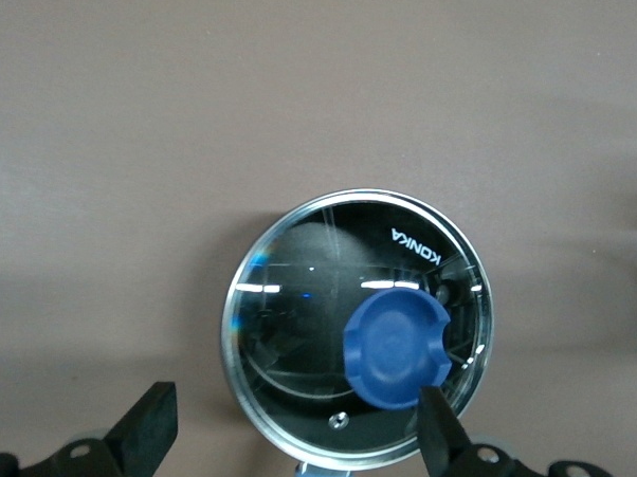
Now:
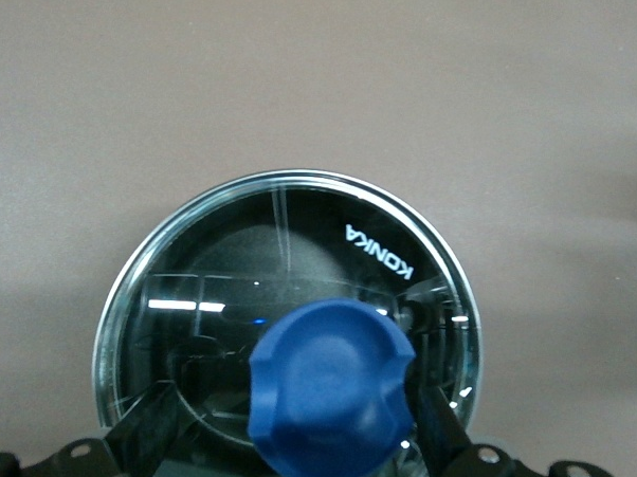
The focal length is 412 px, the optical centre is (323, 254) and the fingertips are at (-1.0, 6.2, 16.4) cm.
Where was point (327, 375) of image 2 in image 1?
[391, 337]
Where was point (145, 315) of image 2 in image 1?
[248, 305]
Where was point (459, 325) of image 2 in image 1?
[475, 294]
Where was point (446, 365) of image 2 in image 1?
[465, 328]
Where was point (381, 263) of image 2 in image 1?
[418, 255]
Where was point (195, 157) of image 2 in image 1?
[249, 169]
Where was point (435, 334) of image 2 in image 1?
[466, 306]
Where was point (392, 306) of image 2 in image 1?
[422, 281]
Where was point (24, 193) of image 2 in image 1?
[118, 207]
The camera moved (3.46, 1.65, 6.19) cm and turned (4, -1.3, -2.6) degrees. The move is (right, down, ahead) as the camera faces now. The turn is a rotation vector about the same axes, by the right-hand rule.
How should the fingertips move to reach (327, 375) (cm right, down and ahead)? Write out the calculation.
Match in image 1: (391, 337)
Lens distortion: small
With the camera's turn undone = (391, 337) rotated by (-4, 1.3, 2.6) degrees = (397, 371)
Disparity in x = 397 − 327 = 70 px
Pixels from centre = 397 − 323 = 74 px
Depth = (focal length × move right − pixels from centre × move ahead) ÷ disparity = (412 × 3.46 − 74 × 6.19) ÷ 70 = (1425.52 − 458.06) ÷ 70 = 967.46 ÷ 70 = 13.8 cm
Right of the camera = (x − centre x) × depth ÷ focal length = (327 − 323) × 13.8 ÷ 412 = 0.1 cm
Down from the camera = (y − centre y) × depth ÷ focal length = (375 − 254) × 13.8 ÷ 412 = 4.1 cm
From the fingertips = (right, down, depth) − fingertips = (0.1, 4.1, 13.8) − (-1.0, 6.2, 16.4) = (1.1, -2.1, -2.6) cm
If I closed now, would that point be between the fingertips? no
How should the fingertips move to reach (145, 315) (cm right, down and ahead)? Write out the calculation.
Match in image 1: (248, 305)
Lens distortion: small
With the camera's turn undone = (248, 305) rotated by (-4, 1.3, 2.6) degrees = (254, 331)
Disparity in x = 254 − 145 = 109 px
Pixels from centre = 254 − 323 = -69 px
Depth = (focal length × move right − pixels from centre × move ahead) ÷ disparity = (412 × 3.46 − (-69) × 6.19) ÷ 109 = (1425.52 − (-427.11)) ÷ 109 = 1852.63 ÷ 109 = 17.0 cm
Right of the camera = (x − centre x) × depth ÷ focal length = (145 − 323) × 17.0 ÷ 412 = -7.3 cm
Down from the camera = (y − centre y) × depth ÷ focal length = (315 − 254) × 17.0 ÷ 412 = 2.5 cm
From the fingertips = (right, down, depth) − fingertips = (-7.3, 2.5, 17.0) − (-1.0, 6.2, 16.4) = (-6.3, -3.7, 0.6) cm
If I closed now, would that point be between the fingertips? no
